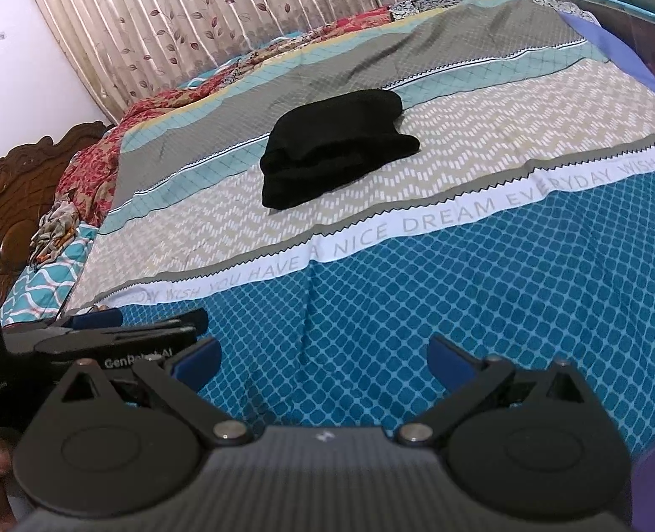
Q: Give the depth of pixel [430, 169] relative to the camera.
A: Depth: 32.9 centimeters.
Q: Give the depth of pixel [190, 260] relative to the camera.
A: Depth: 43.6 centimeters.
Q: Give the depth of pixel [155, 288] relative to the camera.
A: Depth: 41.1 centimeters.
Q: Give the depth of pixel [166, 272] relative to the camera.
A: Depth: 42.7 centimeters.
